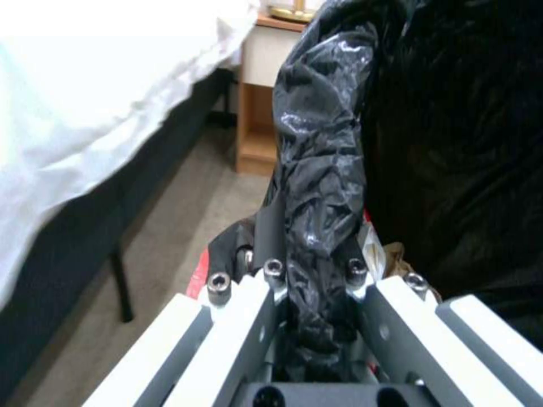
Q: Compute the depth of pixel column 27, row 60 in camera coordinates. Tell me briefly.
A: 224 mm from the camera.
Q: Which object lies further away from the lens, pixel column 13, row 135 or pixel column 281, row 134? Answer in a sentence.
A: Pixel column 13, row 135 is further away.
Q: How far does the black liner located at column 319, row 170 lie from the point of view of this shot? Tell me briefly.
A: Depth: 104 mm.
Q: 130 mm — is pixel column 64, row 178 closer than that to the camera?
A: Nope
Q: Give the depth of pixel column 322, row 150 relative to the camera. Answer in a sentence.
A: I'd say 107 mm.
